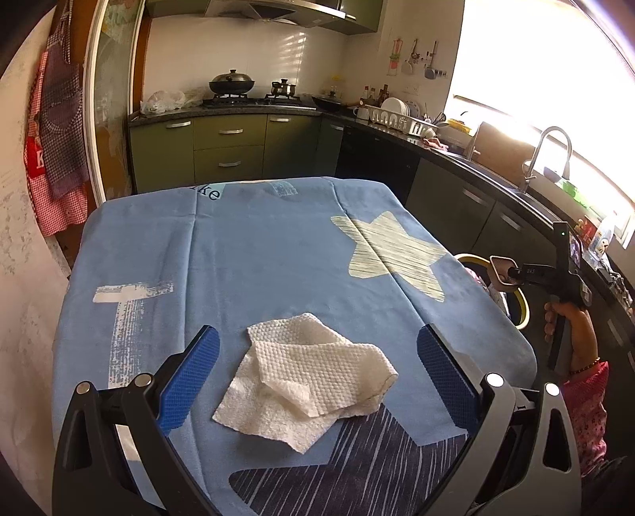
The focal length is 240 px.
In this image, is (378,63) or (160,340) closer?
(160,340)

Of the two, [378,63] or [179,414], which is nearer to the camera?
[179,414]

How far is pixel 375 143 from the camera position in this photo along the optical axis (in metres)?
1.159

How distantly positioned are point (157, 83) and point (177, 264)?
1.841 metres

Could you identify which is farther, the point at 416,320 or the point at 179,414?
the point at 416,320

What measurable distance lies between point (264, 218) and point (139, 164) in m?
1.304

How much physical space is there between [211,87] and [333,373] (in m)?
1.769

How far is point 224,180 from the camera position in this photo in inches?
57.64

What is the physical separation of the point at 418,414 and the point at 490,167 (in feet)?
4.540

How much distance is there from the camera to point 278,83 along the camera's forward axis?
1391mm

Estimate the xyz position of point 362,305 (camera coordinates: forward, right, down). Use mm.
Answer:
(277, 55, 51)

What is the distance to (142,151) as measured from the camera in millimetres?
1057

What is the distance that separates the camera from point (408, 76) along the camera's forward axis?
1.313 metres

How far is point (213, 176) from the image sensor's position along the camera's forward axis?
1412mm

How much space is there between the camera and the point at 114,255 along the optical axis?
262 millimetres

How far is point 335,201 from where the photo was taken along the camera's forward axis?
1.522ft

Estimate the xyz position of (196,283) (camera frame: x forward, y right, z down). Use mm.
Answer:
(259, -138, 26)

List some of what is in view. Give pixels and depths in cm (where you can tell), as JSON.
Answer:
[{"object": "tray", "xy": [501, 267]}, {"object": "tall faucet", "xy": [531, 164]}, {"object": "dish rack", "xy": [397, 117], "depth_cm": 123.5}, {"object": "blue tablecloth", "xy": [258, 254], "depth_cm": 31.8}, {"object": "crumpled white paper towel", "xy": [305, 376], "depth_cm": 19.1}]
